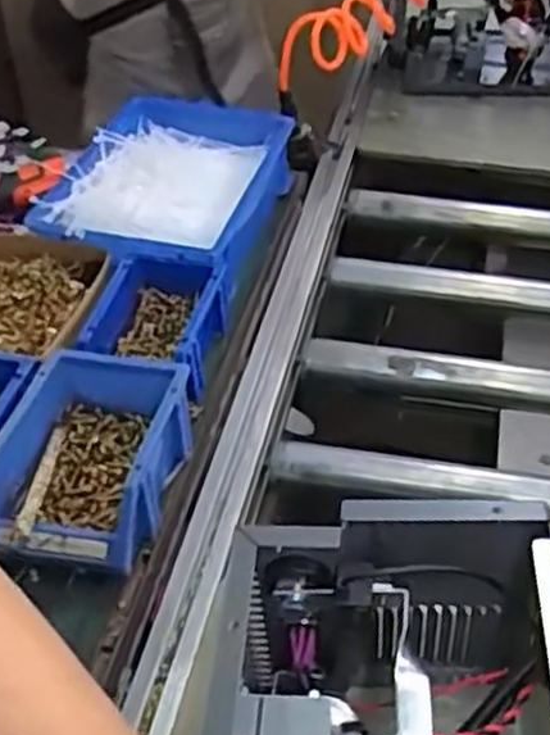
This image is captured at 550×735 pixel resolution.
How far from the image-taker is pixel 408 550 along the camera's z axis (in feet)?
1.706

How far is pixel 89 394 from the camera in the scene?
0.791m

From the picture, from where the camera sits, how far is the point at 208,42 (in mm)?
1410

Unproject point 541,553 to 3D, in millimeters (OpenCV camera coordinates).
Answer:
(149, 104, 485)

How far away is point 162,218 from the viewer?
0.932 meters

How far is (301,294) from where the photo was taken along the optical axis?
1010 millimetres

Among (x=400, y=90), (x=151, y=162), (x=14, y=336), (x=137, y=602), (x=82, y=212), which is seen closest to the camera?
(x=137, y=602)

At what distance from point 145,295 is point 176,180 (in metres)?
0.166

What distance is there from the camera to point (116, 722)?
0.346 metres

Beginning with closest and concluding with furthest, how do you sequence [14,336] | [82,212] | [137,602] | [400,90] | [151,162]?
[137,602], [14,336], [82,212], [151,162], [400,90]

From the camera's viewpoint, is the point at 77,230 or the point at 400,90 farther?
the point at 400,90

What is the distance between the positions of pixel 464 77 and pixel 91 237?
2.243 ft

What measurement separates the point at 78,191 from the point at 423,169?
46.2 centimetres

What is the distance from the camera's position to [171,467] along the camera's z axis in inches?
30.09

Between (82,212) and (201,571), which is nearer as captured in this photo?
(201,571)

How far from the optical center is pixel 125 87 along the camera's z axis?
4.620 ft

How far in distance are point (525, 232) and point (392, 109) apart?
0.295 meters

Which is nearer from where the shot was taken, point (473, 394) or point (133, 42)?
point (473, 394)

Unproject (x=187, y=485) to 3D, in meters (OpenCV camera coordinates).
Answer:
(-0.075, 0.103, 0.782)

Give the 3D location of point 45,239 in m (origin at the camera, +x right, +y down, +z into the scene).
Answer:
(-0.229, -0.129, 0.932)

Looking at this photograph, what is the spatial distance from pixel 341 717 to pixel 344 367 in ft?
1.657

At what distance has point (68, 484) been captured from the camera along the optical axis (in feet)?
2.448

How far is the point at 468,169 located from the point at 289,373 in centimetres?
42.9
